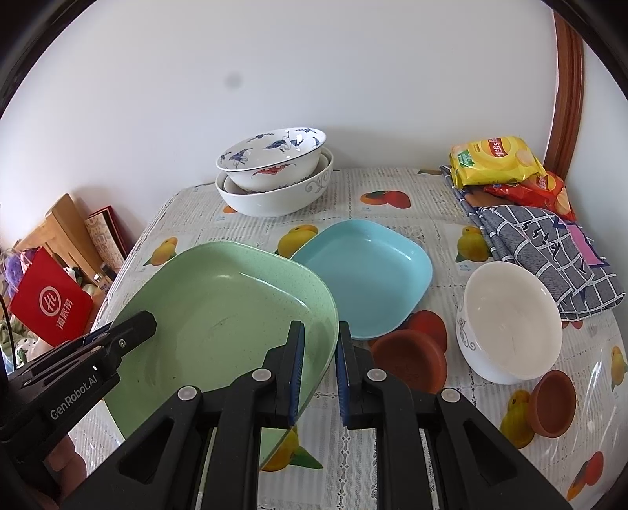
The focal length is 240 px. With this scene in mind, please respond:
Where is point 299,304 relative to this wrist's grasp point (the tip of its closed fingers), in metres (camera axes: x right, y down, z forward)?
(-0.013, -0.015, 0.013)

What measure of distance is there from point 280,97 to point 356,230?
311 mm

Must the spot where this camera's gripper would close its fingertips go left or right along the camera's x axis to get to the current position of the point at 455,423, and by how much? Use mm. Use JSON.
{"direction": "right", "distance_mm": 38}

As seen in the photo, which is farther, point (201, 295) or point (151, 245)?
point (151, 245)

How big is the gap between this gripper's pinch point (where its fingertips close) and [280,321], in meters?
0.027

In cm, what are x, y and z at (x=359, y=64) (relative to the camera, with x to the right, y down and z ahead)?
(7.4, -37.0, 32.1)

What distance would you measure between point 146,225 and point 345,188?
60.7 cm

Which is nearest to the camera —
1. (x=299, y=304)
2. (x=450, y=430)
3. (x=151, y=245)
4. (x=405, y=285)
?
(x=450, y=430)

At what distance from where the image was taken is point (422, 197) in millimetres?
378

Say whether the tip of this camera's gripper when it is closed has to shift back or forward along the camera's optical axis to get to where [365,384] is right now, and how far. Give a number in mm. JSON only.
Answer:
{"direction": "back", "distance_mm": 56}

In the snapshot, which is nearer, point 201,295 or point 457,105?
point 201,295

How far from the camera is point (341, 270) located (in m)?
0.282

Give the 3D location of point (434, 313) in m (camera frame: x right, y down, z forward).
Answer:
(0.124, 0.049, 0.236)

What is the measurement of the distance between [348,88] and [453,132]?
0.233 meters

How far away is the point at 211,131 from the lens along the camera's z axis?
421 millimetres

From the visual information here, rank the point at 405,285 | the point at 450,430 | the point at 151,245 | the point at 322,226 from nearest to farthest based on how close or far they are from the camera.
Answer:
the point at 450,430 < the point at 405,285 < the point at 322,226 < the point at 151,245

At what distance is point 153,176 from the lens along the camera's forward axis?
48.7cm

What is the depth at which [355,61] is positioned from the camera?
31.7 centimetres

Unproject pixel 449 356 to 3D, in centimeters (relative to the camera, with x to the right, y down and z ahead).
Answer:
(12.9, 8.8, 20.4)

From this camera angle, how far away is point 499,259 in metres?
0.255

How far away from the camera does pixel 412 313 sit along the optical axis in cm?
24.1

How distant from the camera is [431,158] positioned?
43.9cm

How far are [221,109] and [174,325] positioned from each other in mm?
447

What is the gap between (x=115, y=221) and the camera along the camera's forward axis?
0.571 meters

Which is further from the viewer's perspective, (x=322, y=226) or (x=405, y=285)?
(x=322, y=226)

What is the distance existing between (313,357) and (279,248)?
212 millimetres

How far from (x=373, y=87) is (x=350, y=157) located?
157 mm
